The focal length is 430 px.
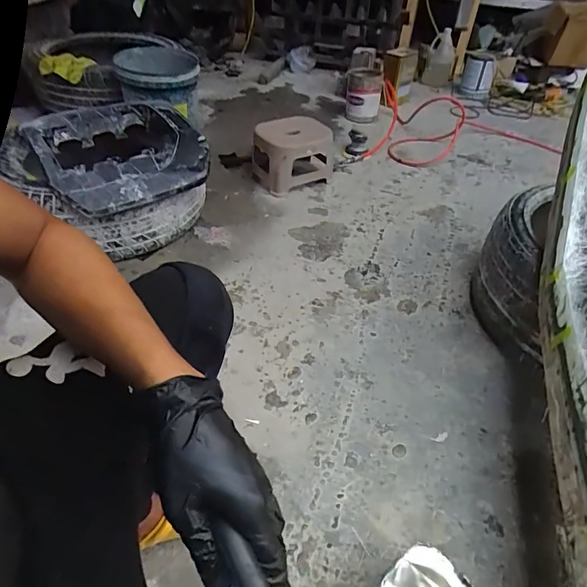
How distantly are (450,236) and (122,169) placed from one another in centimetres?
100.9

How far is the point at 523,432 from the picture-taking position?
88.1cm

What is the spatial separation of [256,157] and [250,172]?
0.063 metres

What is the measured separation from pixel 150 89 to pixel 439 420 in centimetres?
140.6

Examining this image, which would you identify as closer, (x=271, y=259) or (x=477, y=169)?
(x=271, y=259)

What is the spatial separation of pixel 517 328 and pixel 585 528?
20.37 inches

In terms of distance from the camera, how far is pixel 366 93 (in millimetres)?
2073

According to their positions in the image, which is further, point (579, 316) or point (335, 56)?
point (335, 56)

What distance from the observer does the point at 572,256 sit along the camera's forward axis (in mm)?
783

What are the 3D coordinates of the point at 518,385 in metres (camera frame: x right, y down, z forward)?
(0.516, 0.212, 0.979)

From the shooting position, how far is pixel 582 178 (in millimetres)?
816

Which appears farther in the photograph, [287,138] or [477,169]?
[477,169]

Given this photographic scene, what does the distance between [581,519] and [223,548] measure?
0.510m

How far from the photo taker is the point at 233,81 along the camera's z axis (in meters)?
2.359

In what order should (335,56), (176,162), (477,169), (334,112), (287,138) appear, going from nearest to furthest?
(176,162) < (287,138) < (477,169) < (334,112) < (335,56)

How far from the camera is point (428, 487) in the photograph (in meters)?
0.787

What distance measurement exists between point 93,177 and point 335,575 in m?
1.038

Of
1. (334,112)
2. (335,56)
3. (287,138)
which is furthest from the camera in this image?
(335,56)

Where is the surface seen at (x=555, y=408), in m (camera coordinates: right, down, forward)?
(0.410, 0.180, 0.668)

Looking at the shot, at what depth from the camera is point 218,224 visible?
1386mm

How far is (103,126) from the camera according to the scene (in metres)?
1.327

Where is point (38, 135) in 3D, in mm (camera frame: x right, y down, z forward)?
(-703, -435, 1174)

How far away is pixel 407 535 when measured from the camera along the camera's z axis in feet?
2.378
